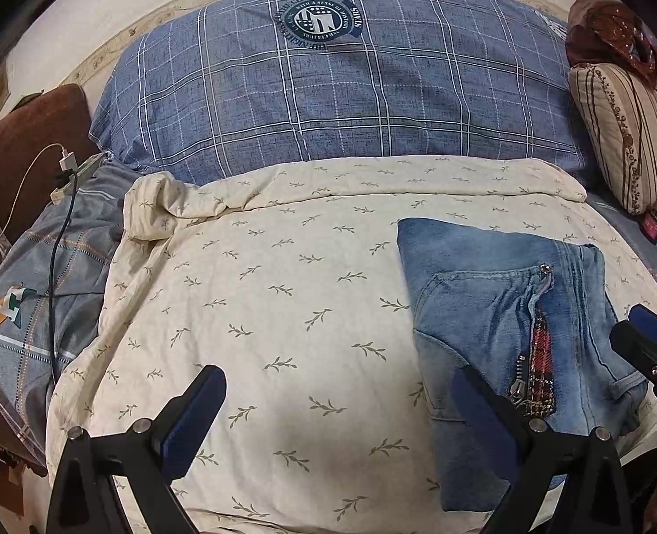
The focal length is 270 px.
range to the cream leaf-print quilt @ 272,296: 25.6 centimeters.
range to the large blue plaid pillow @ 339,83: 39.4 centimeters.
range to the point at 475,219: 29.7 centimeters.
